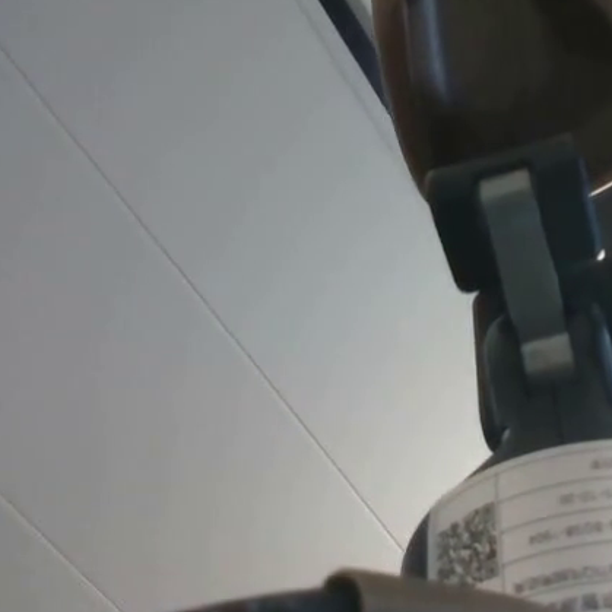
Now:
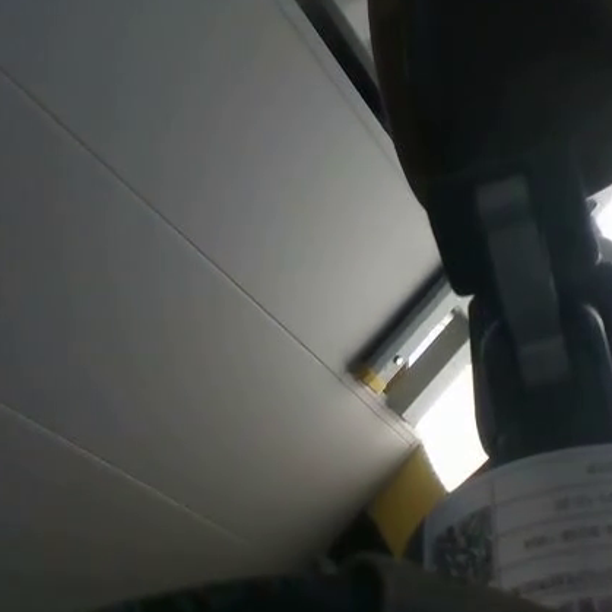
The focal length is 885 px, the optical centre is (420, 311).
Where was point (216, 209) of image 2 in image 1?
[407, 485]
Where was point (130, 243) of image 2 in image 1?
[320, 509]
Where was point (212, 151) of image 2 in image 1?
[410, 427]
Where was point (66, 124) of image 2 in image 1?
[281, 391]
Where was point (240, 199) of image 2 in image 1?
[431, 477]
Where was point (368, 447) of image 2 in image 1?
out of view
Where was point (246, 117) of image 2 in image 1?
[445, 398]
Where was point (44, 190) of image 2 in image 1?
[251, 449]
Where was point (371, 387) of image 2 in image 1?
out of view
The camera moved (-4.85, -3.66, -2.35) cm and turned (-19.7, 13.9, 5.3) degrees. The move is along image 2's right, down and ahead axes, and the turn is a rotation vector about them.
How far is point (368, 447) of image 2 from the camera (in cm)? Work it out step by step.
Same point in image 1: out of view, so can't triangulate
Estimated depth ~ 226.2 cm
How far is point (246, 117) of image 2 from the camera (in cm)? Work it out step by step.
Same point in image 1: (445, 398)
Lens distortion: small
Without the rotation = (445, 398) rotated by (19.7, -13.9, -5.3) degrees = (217, 94)
Shift in x = 217 - 246 = -29 px
Pixels from centre = 217 - 420 = -203 px
Depth = (focal length * move right - pixels from centre * move ahead) / shift = (885 * (-4.85) - (-203) * (-2.35)) / (-29) = (-4292.25 - 477.05) / (-29) = -4769.3 / (-29) = 164.5 cm
